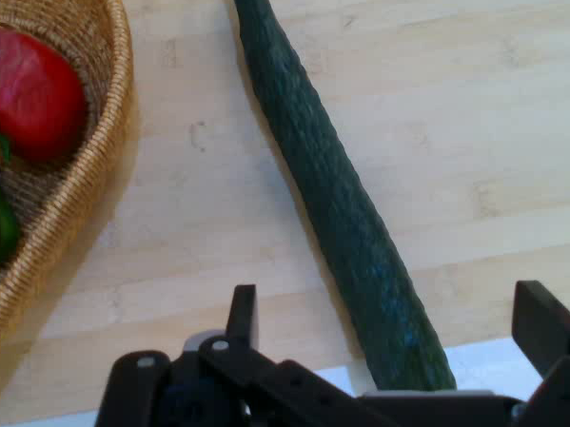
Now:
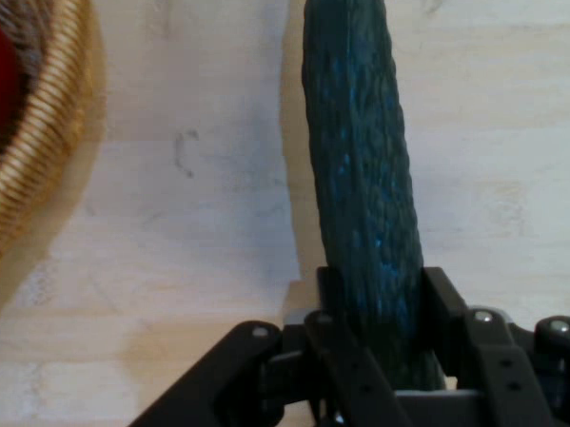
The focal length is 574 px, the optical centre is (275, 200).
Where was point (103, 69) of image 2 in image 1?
[134, 93]
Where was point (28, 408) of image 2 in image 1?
[113, 316]
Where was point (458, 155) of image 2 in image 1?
[379, 110]
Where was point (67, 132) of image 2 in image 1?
[125, 112]
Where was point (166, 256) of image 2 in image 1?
[193, 204]
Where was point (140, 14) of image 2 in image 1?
[154, 55]
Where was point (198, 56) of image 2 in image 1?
[197, 75]
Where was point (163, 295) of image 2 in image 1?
[195, 229]
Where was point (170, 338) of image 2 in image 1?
[204, 256]
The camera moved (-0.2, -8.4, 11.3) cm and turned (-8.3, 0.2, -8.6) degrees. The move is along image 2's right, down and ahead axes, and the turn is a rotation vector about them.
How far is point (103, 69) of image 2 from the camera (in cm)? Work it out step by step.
Same point in image 1: (134, 93)
Lens distortion: small
With the camera's turn undone = (134, 93) rotated by (8.3, -0.2, 8.6) degrees = (151, -17)
Shift in y = -17 - 69 = -86 px
Pixels from centre = -17 - 200 = -217 px
Depth = (focal length * move down - pixels from centre * move ahead) / shift = (574 * (-8.4) - (-217) * 11.3) / (-86) = (-4821.6 - (-2452.1)) / (-86) = -2369.5 / (-86) = 27.6 cm
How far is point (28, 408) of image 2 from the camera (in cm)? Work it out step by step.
Same point in image 1: (113, 316)
Lens distortion: small
With the camera's turn undone = (113, 316) rotated by (8.3, -0.2, 8.6) degrees = (104, 207)
Shift in y = 207 - 408 = -201 px
Pixels from centre = 207 - 200 = 7 px
Depth = (focal length * move down - pixels from centre * move ahead) / shift = (574 * (-8.4) - 7 * 11.3) / (-201) = (-4821.6 - 79.1) / (-201) = -4900.7 / (-201) = 24.4 cm
